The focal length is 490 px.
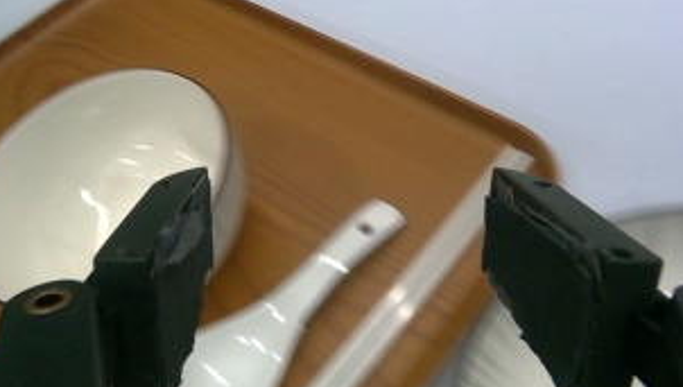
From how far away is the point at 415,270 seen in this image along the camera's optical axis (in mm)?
215

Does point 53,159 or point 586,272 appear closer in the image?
point 586,272

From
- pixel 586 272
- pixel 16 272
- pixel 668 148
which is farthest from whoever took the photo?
pixel 668 148

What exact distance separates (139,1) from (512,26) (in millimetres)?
271

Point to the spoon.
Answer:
(281, 322)

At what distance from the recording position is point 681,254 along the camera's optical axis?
0.625 feet

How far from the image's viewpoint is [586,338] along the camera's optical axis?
74 mm

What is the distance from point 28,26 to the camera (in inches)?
14.01

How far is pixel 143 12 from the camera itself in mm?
356

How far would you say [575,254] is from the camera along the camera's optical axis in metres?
0.08

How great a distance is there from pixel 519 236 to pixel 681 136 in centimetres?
19.9

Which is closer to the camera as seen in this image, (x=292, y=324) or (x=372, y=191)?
(x=292, y=324)

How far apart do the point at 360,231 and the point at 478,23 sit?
0.16 metres

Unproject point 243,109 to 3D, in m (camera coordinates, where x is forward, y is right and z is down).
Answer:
(0.285, -0.058, -0.049)

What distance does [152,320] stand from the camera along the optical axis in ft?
0.22

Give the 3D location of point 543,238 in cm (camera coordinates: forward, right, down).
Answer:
(8.3, 3.3, 0.7)

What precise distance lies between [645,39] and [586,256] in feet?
0.84

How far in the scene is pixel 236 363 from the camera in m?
0.19
